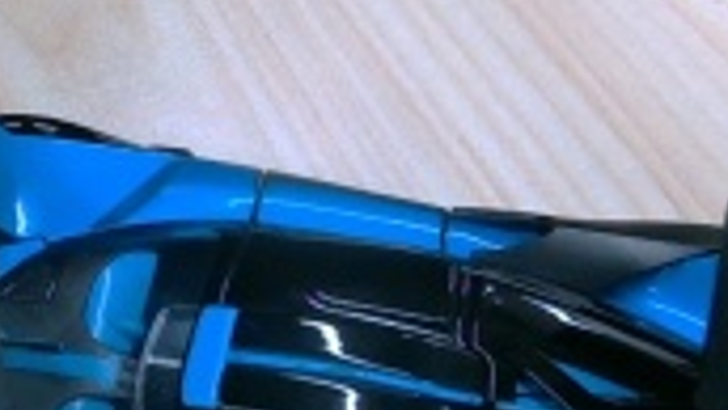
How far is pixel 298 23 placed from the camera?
168 millimetres

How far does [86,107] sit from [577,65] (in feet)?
0.285

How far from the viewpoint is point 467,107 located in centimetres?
16.1

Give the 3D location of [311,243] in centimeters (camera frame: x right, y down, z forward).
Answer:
(-0.7, 0.5, 11.1)

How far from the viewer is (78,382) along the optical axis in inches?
3.53

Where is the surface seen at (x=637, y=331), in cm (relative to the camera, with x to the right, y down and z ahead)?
(2.7, 1.3, 9.5)

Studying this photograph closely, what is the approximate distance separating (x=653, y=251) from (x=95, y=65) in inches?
3.95

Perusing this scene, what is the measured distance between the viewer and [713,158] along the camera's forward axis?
161mm

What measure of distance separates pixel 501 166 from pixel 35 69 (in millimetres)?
82

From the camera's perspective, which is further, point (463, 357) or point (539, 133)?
point (539, 133)

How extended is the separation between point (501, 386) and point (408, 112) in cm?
7.2

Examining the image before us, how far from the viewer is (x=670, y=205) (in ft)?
0.506

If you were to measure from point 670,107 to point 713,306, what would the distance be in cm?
8.1

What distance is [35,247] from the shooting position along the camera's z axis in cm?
10.9

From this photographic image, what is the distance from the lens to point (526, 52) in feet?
0.556

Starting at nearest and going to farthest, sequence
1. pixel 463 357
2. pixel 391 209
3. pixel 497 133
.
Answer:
pixel 463 357, pixel 391 209, pixel 497 133

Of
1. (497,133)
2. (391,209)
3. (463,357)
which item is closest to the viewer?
(463,357)

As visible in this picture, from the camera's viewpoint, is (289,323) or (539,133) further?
(539,133)

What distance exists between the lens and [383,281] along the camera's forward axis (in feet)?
0.358

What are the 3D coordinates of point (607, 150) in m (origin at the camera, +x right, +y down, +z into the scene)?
(0.040, -0.009, 0.159)

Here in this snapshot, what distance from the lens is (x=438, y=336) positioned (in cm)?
10.0

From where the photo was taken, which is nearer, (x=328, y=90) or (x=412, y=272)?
(x=412, y=272)

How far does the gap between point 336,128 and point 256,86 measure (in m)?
0.016
